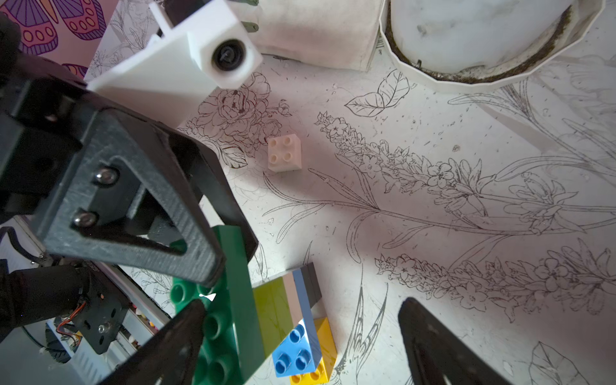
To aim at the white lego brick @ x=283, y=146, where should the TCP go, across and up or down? left by 22 millimeters, then up by 22 millimeters
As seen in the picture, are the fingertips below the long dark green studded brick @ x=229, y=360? no
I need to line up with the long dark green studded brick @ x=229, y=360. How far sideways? left by 30 millimeters
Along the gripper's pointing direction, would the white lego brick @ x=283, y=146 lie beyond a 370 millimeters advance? no
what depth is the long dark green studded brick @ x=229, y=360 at 89 millimeters
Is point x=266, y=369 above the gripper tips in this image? no
